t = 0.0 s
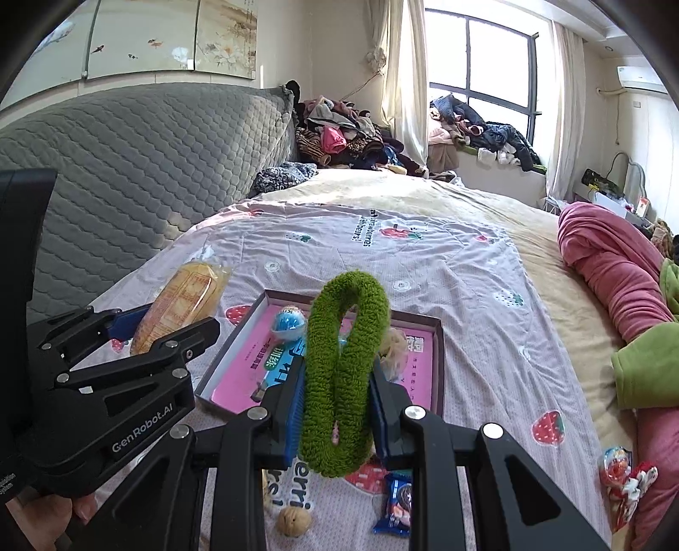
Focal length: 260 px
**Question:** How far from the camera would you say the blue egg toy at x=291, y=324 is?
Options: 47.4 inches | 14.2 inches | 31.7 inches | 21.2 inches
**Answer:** 14.2 inches

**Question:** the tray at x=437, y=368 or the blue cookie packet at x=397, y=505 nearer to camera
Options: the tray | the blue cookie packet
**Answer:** the blue cookie packet

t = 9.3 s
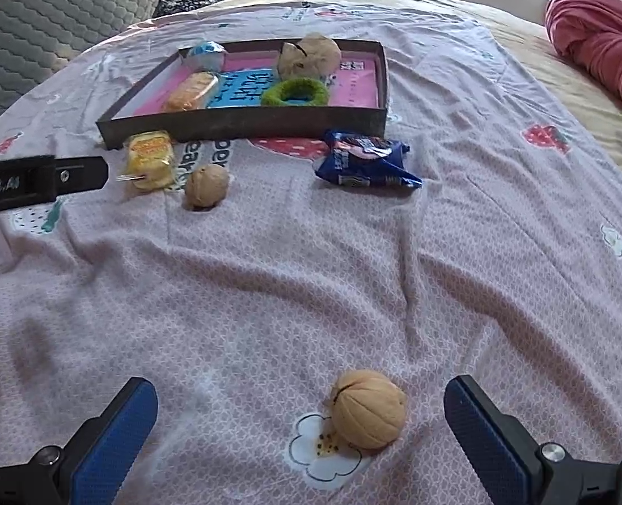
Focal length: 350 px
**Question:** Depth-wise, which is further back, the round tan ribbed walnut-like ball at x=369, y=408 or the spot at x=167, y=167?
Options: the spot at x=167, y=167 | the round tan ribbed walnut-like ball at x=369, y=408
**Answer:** the spot at x=167, y=167

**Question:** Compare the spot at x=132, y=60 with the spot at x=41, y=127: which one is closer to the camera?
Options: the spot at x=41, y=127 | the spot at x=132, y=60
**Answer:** the spot at x=41, y=127

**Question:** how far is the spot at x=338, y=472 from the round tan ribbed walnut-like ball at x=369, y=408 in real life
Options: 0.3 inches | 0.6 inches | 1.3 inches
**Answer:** 1.3 inches

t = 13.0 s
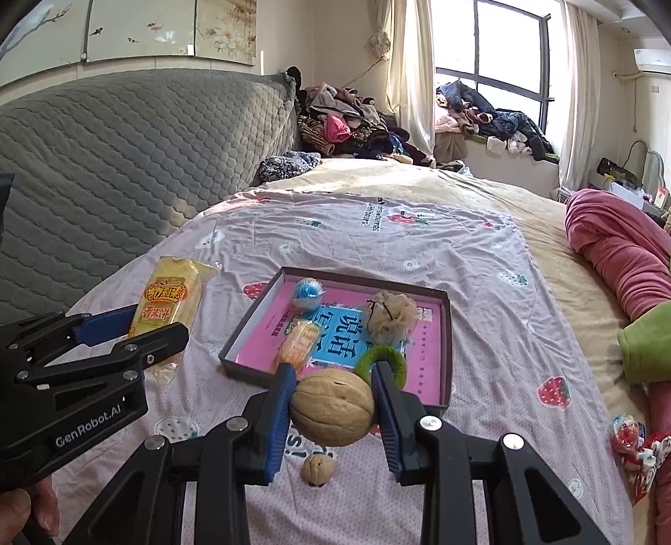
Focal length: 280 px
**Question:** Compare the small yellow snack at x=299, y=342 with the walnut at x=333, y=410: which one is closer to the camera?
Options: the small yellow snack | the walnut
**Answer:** the walnut

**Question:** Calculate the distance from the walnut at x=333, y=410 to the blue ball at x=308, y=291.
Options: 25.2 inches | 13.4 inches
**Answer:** 13.4 inches

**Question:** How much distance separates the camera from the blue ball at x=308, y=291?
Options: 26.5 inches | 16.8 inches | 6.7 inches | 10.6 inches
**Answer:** 16.8 inches

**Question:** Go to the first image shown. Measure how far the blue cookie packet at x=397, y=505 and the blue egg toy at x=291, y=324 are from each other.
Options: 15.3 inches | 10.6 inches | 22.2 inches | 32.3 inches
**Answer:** 10.6 inches

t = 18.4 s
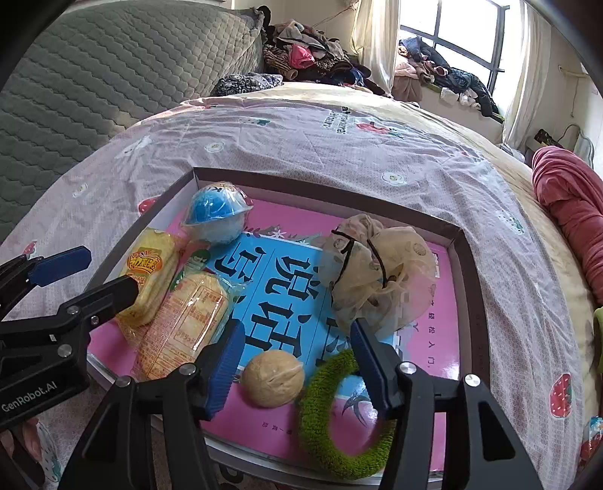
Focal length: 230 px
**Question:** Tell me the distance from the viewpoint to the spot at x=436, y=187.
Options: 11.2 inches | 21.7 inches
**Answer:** 11.2 inches

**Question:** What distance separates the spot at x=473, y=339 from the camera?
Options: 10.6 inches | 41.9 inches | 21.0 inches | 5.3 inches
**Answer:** 5.3 inches

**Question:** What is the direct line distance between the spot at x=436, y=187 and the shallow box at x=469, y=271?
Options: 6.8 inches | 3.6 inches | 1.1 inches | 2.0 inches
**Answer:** 6.8 inches

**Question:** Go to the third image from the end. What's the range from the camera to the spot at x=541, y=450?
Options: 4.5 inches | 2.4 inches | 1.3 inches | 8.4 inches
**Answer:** 2.4 inches

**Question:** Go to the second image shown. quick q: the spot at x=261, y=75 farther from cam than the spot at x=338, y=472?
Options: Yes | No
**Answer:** Yes

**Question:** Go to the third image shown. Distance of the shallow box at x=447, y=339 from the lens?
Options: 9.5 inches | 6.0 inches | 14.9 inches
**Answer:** 14.9 inches

